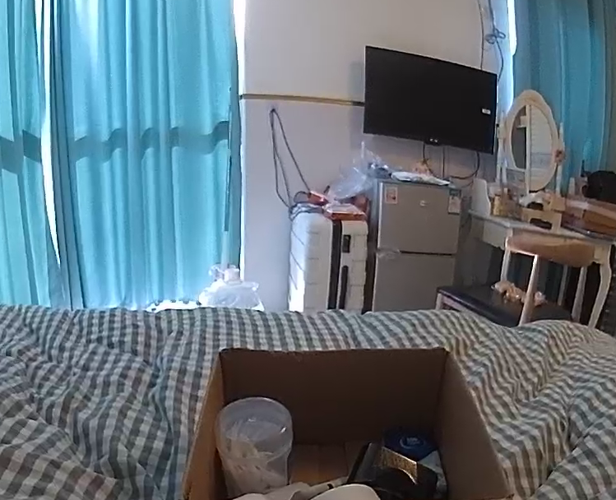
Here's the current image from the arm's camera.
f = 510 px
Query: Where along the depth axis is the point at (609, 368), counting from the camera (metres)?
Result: The depth is 0.625 metres.
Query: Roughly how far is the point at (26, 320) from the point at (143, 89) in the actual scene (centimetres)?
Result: approx 185.1 centimetres
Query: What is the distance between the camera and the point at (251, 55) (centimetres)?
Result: Around 233.1 centimetres.
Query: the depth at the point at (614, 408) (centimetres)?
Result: It's roughly 50.6 centimetres from the lens.
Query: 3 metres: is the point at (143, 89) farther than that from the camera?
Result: no
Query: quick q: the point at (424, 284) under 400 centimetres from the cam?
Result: yes
